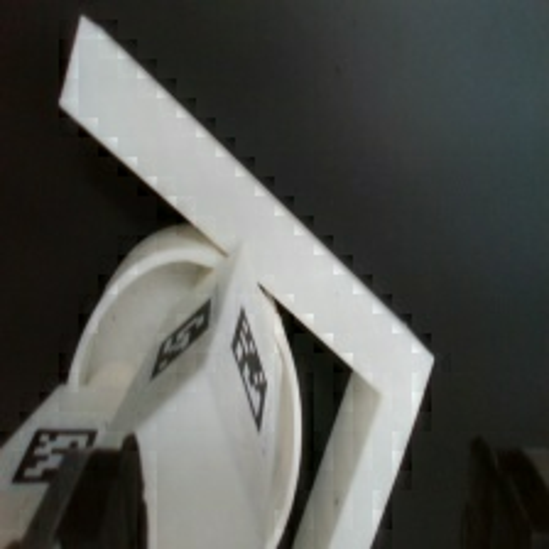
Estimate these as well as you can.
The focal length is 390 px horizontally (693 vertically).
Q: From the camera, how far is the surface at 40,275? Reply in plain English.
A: In this image, the depth of the surface at 40,275 is roughly 17.5 cm.
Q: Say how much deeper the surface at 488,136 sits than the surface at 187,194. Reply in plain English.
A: The additional distance from the camera to the surface at 488,136, beyond the surface at 187,194, is 5.6 cm.
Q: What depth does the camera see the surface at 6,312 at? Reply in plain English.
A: The depth of the surface at 6,312 is 17.4 cm.
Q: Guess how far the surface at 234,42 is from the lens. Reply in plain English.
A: Along the camera's viewing axis, the surface at 234,42 is 17.7 cm out.
